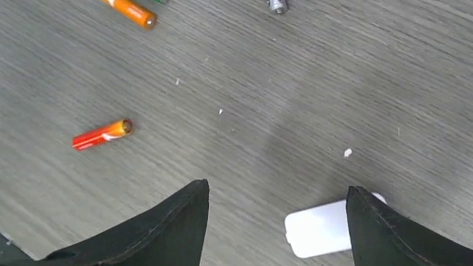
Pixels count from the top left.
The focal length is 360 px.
Where does the small plain white plate @ (x=323, y=228) sit, left or right, with respect to the gripper?
Right
How far is the small plain white plate @ (x=323, y=228) from where the picture was taken? [centimeters] Roughly is fine. Don't use digits.
Twenty-one centimetres
